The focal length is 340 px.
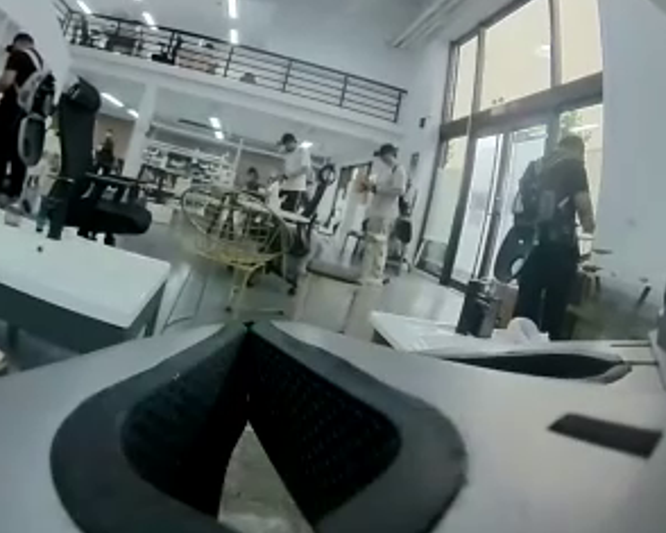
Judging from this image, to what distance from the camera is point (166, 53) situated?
548.8 cm

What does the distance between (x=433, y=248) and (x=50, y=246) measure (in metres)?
5.82

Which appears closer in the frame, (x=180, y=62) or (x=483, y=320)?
(x=483, y=320)

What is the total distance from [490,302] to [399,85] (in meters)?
6.85

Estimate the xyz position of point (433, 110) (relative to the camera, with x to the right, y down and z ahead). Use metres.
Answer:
(1.979, -2.751, 5.960)

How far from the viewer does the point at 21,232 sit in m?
0.70

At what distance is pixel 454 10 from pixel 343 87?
259.1 cm

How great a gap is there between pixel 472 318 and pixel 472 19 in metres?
6.18

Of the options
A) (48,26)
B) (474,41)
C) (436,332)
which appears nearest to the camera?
(436,332)

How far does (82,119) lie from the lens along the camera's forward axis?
145.3 cm

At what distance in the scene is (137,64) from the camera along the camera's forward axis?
4890 mm

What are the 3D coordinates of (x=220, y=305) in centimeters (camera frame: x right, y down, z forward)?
(-68.8, 26.4, 213.7)

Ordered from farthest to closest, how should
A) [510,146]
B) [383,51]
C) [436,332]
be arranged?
[383,51], [510,146], [436,332]

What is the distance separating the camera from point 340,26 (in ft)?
20.12

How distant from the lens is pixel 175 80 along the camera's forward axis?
5237 mm

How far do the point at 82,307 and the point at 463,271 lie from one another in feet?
16.97

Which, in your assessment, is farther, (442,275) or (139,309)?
(442,275)

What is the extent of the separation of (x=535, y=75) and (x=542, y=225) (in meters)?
2.89

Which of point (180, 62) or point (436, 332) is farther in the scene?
point (180, 62)

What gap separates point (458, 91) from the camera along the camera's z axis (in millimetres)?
5743

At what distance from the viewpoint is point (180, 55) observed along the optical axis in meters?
5.60

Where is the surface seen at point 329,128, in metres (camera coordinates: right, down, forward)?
(0.011, -2.635, 6.321)

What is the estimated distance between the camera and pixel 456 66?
19.038 ft
